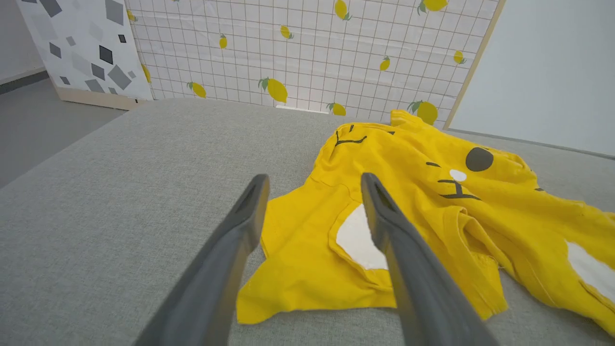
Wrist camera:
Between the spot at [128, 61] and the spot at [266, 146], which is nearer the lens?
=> The spot at [266, 146]
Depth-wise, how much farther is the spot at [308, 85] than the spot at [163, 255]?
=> 28.2 inches
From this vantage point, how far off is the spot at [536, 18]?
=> 31.8 inches
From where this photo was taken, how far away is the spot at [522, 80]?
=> 36.9 inches
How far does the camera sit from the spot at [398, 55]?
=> 31.4 inches
